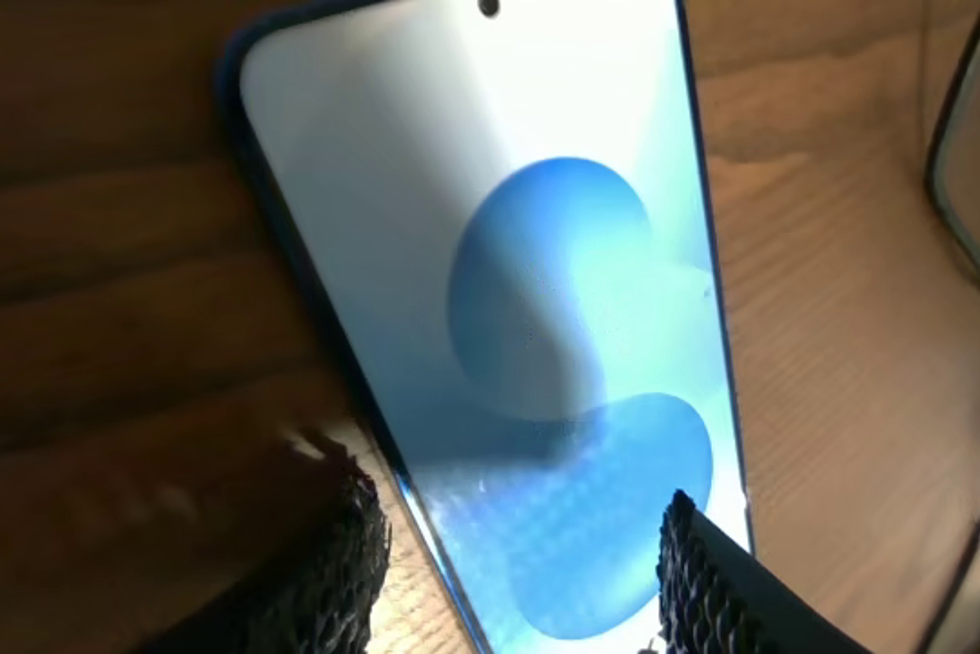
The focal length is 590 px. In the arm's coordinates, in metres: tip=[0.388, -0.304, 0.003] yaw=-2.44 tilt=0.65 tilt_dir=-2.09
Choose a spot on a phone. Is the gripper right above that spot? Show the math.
Phone: pixel (465, 133)
Where the gripper would land: (485, 512)
Gap right in the image ≈ -0.004 m
Gap up in the image ≈ 0.062 m
Image right, in the arm's axes = (cos(yaw), sin(yaw)) = (cos(-2.44), sin(-2.44)) = (-0.764, -0.645)
Image up, in the arm's axes = (-sin(yaw), cos(yaw)) = (0.645, -0.764)
Move = gap right · image right + gap up · image up = -0.004 · (-0.764, -0.645) + 0.062 · (0.645, -0.764) = (0.043, -0.045) m
New position = tip + move = (0.388, -0.304) + (0.043, -0.045) = (0.431, -0.349) m
Length of the move = √(0.043² + (-0.045)²) = 0.062 m
Lined up (within 0.02 m)? 0.062 ≥ 0.02, so no
